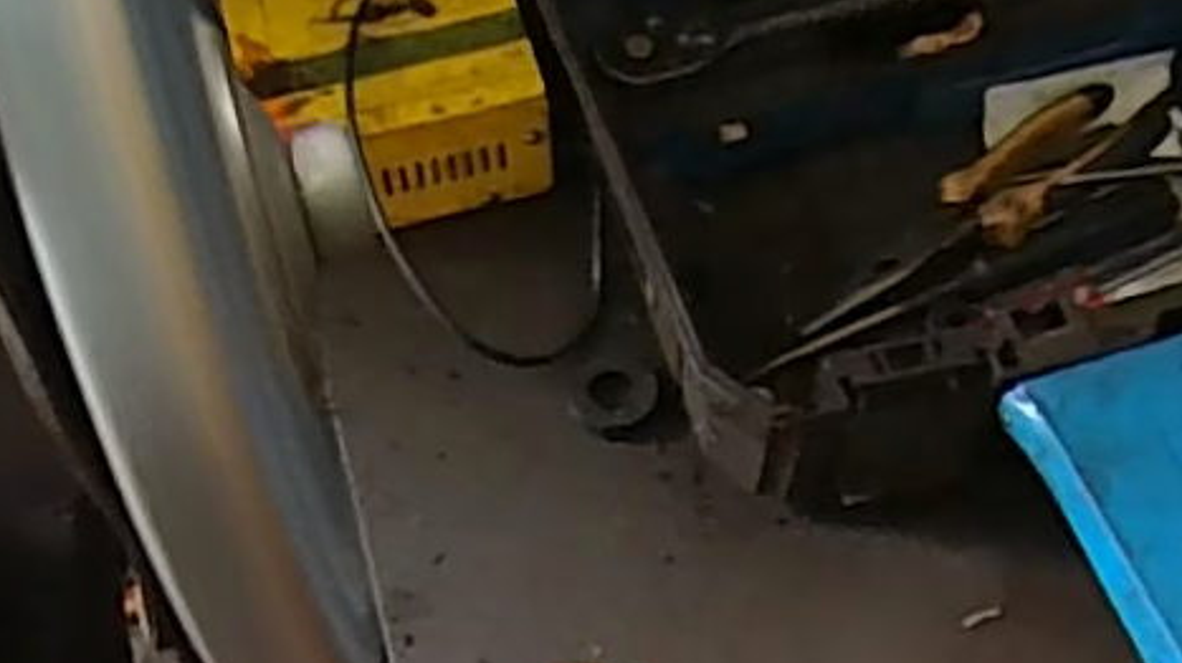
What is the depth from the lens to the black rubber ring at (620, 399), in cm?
62.4
